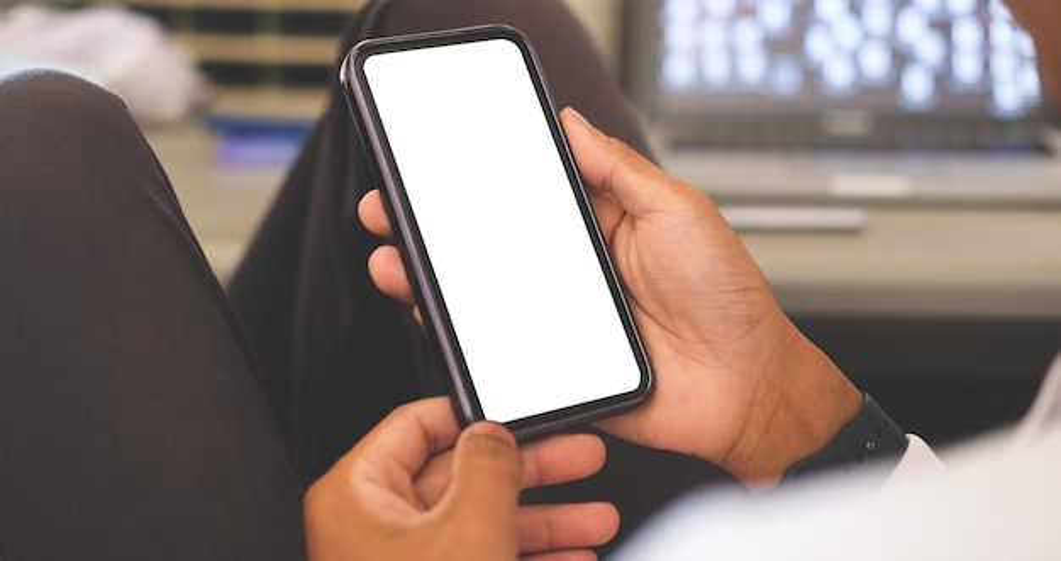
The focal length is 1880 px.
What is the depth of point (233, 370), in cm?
66.4
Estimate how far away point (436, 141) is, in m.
0.669
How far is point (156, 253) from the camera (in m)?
0.664
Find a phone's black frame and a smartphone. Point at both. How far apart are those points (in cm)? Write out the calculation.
Phone's black frame: pixel (421, 256), depth ≈ 65.1 cm
Smartphone: pixel (497, 229), depth ≈ 67.3 cm
Difference in the image plane ≈ 2.8 cm
Depth difference = 67.3 - 65.1 = 2.2 cm
Total distance = sqrt(difference in the image plane^2 + depth difference^2) = sqrt(2.8^2 + 2.2^2) = 3.6 cm
